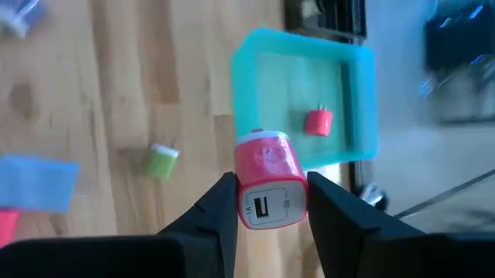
Estimate the distance between the camera and the red plug-like block at column 268, row 177. Answer: 9.3 centimeters
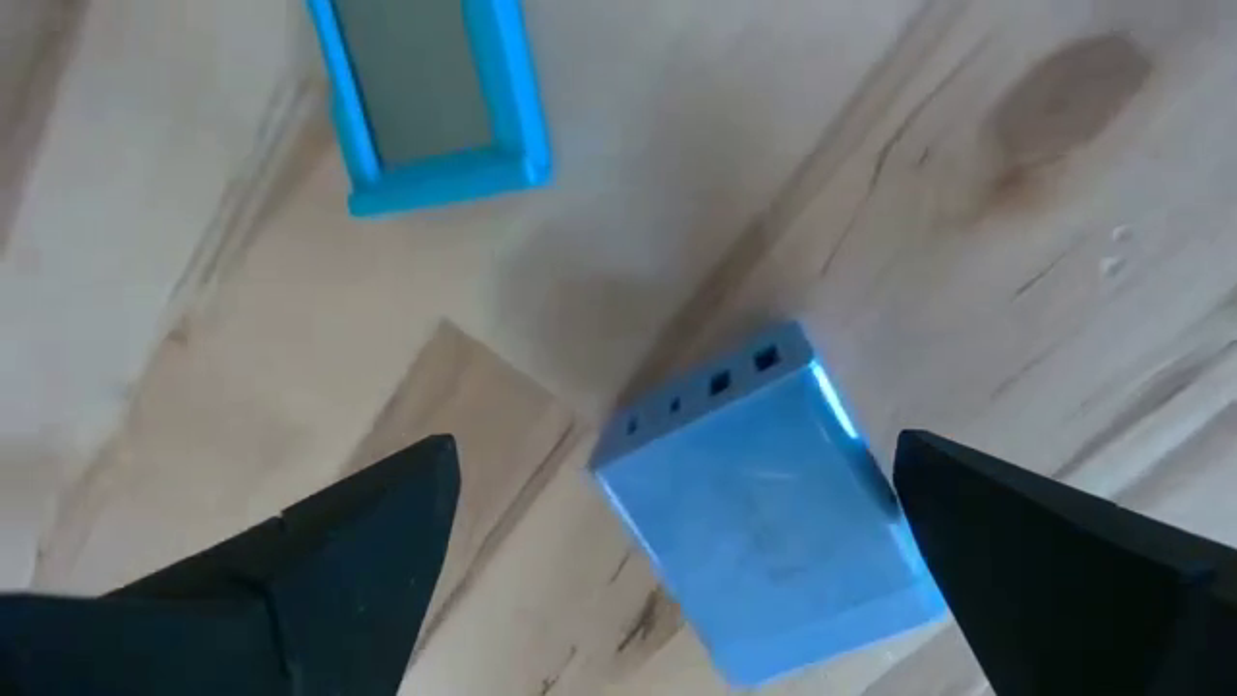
Estimate the distance between the camera and the blue-grey block at column 762, row 503. Answer: 10.9 centimeters
